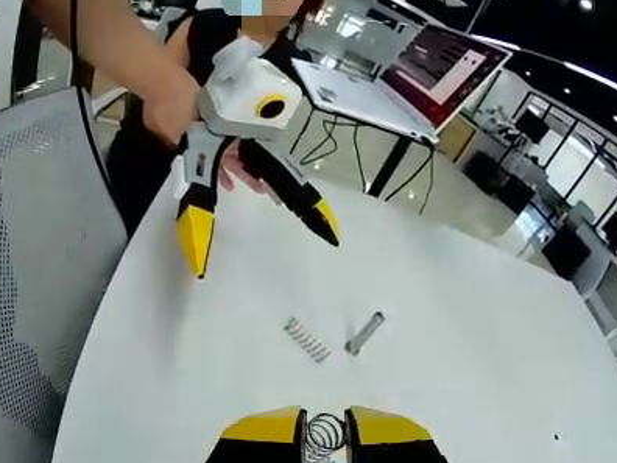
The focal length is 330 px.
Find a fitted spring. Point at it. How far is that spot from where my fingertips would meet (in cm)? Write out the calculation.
Where the fingertips would meet: at (323, 430), depth ≈ 12.5 cm
Fitted spring: at (312, 346), depth ≈ 32.8 cm
Ahead = object depth − fingertip depth = 32.8 − 12.5 = 20.3 cm
Right of the fingertips ≈ -0.6 cm
Down from the fingertips ≈ 0.6 cm
Distance = √(ahead² + right² + down²) = √(20.3² + (-0.6)² + 0.6²) = 20.3 cm
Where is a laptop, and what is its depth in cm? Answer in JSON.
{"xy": [441, 67], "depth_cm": 58.1}
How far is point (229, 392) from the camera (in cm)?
25.6
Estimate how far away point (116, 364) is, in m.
0.224
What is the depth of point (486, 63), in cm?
48.1
